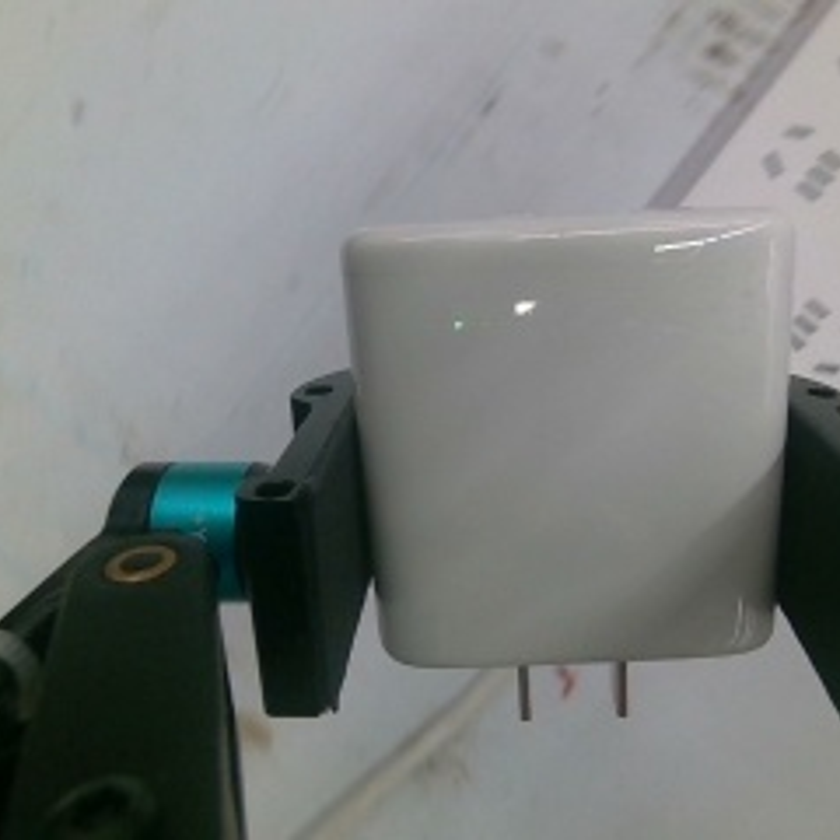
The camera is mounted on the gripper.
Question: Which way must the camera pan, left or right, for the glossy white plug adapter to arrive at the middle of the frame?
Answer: right

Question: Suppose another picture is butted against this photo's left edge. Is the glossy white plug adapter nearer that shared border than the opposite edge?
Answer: no

